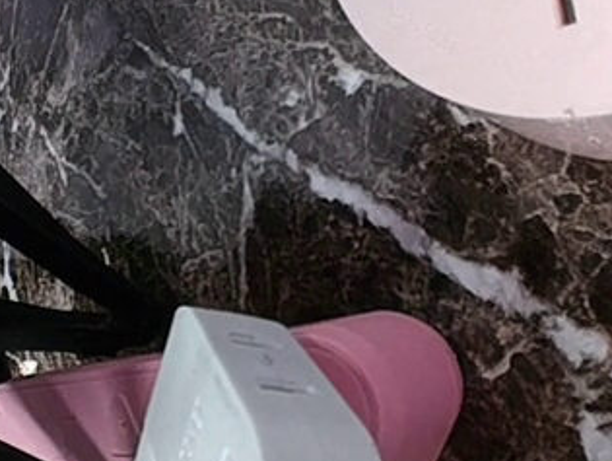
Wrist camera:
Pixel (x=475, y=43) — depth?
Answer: 91 millimetres
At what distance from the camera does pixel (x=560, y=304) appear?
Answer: 109 millimetres
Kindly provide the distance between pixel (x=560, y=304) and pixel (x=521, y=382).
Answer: 16 millimetres
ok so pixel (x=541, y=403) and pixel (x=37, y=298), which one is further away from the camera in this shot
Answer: Pixel (x=37, y=298)
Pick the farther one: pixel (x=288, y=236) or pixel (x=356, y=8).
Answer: Pixel (x=288, y=236)
